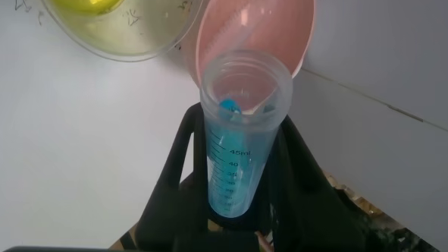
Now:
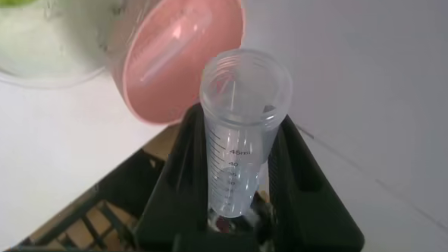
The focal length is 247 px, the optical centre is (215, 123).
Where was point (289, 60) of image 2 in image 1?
[374, 28]
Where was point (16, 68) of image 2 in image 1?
[110, 70]
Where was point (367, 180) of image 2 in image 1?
out of view
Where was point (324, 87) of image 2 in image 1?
[427, 50]
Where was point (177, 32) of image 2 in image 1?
[244, 19]
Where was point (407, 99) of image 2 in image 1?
out of view
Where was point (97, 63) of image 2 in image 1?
[173, 60]
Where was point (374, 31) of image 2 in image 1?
out of view
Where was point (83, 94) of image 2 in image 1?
[163, 91]
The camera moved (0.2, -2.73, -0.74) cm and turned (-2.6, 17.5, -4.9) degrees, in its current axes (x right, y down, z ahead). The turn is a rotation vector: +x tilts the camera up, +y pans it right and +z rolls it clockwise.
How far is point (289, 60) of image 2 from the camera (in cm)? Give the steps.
Same point in image 1: (374, 28)
Lens distortion: small
Corrected for the turn = (374, 28) rotated by (2.6, -17.5, 4.9) degrees = (291, 38)
Disparity in y = 38 - 60 = -22 px
Pixels from centre = 38 - 123 = -85 px
Depth = (focal length * move down - pixels from centre * move ahead) / disparity = (247 * (-2.73) - (-85) * (-0.74)) / (-22) = (-674.31 - 62.9) / (-22) = -737.21 / (-22) = 33.5 cm
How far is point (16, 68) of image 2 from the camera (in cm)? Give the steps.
Same point in image 1: (110, 70)
Lens distortion: small
Corrected for the turn = (110, 70) rotated by (2.6, -17.5, 4.9) degrees = (9, 31)
Disparity in y = 31 - 68 = -37 px
Pixels from centre = 31 - 123 = -92 px
Depth = (focal length * move down - pixels from centre * move ahead) / disparity = (247 * (-2.73) - (-92) * (-0.74)) / (-37) = (-674.31 - 68.08) / (-37) = -742.39 / (-37) = 20.1 cm
